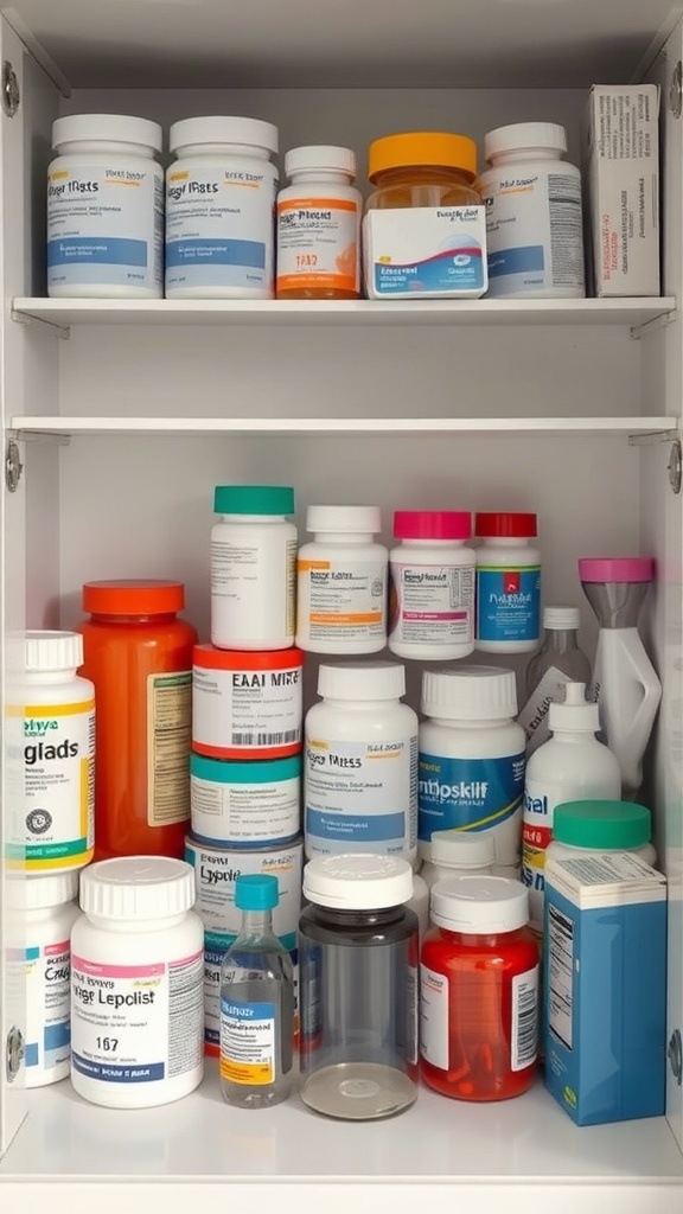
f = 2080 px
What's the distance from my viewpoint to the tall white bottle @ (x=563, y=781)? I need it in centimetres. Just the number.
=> 121.8
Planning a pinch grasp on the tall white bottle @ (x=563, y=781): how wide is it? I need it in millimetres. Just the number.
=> 55
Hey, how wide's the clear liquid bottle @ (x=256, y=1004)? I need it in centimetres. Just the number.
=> 4.1
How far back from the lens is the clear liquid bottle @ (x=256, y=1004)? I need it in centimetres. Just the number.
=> 114.6
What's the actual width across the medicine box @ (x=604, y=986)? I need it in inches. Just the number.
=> 2.6
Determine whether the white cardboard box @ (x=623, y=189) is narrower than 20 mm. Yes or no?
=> no
